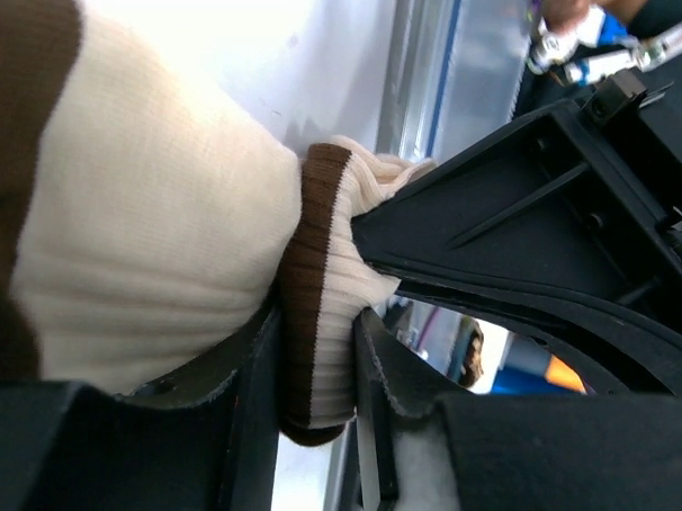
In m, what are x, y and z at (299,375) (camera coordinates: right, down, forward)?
(-0.011, 0.033, 0.120)

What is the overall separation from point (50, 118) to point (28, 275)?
24mm

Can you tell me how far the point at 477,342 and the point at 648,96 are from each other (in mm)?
1064

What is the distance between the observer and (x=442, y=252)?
133 mm

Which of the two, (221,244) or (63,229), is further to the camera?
(221,244)

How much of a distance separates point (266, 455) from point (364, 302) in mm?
52

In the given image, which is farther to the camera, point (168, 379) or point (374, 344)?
point (374, 344)

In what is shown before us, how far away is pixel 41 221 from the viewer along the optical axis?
0.065 meters

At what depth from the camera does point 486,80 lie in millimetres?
402

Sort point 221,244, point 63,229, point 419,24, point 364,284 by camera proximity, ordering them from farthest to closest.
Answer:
1. point 419,24
2. point 364,284
3. point 221,244
4. point 63,229

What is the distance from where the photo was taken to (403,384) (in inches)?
3.06

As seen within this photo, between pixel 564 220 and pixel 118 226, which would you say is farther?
pixel 564 220

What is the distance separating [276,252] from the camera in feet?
0.384

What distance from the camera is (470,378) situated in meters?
1.104

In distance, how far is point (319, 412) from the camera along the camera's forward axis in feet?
0.397

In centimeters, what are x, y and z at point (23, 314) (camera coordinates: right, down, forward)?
(-5.0, 0.9, 6.8)

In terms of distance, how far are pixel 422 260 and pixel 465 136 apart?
0.276m

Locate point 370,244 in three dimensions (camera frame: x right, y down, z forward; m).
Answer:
(0.009, -0.003, 0.133)

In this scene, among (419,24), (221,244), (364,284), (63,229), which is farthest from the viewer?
(419,24)

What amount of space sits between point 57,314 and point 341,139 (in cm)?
9.8

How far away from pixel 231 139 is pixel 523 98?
1010 millimetres

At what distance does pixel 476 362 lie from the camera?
110.2 centimetres

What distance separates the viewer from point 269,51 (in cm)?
11.4
